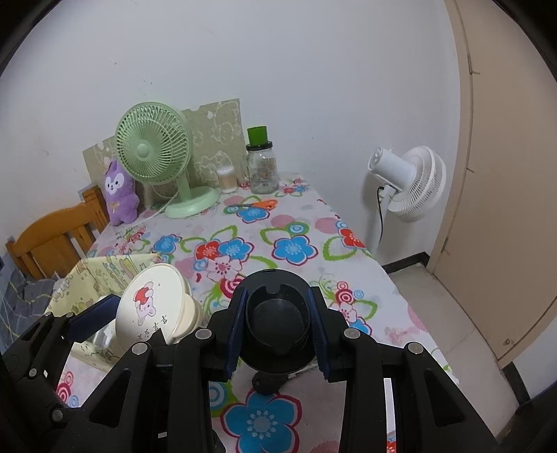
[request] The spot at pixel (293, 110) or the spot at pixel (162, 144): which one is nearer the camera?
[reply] The spot at pixel (162, 144) is nearer the lens.
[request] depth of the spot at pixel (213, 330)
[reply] It's roughly 8.4 cm from the lens.
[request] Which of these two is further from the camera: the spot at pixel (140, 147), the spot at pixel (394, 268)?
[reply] the spot at pixel (394, 268)
